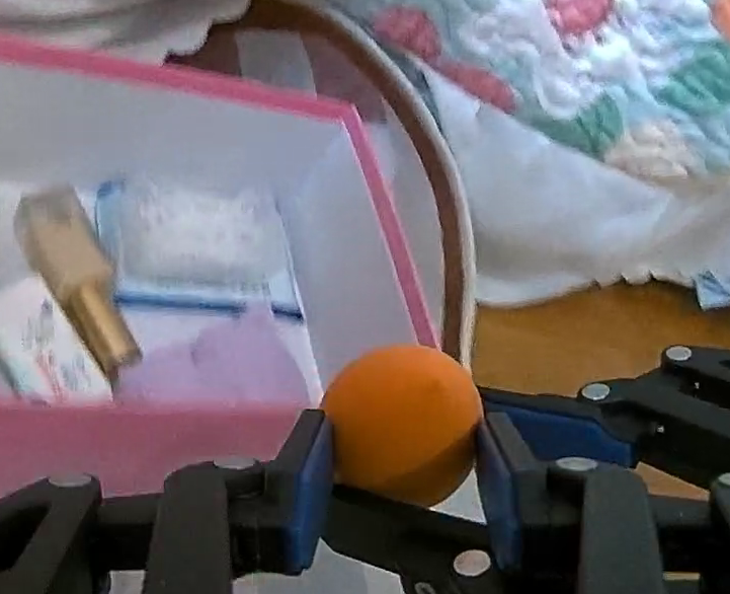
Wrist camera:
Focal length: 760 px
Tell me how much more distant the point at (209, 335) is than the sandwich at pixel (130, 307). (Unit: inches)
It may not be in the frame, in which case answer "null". null
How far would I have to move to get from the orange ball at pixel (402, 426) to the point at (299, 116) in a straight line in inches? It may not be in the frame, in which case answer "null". 12.7 in
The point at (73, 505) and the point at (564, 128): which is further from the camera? the point at (564, 128)
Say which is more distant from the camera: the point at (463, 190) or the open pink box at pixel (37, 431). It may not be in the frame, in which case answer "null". the point at (463, 190)
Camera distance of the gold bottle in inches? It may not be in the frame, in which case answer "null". 14.6 in
